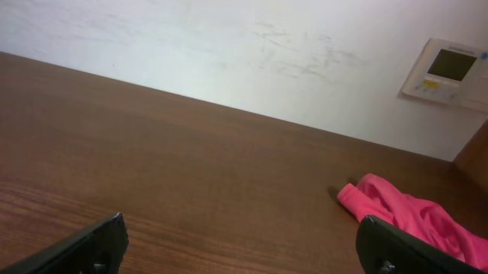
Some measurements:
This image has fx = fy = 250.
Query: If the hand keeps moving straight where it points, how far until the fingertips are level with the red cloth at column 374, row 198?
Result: 24.9 centimeters
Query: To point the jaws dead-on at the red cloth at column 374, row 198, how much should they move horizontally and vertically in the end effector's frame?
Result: 21.1 centimeters right, then 18.5 centimeters down
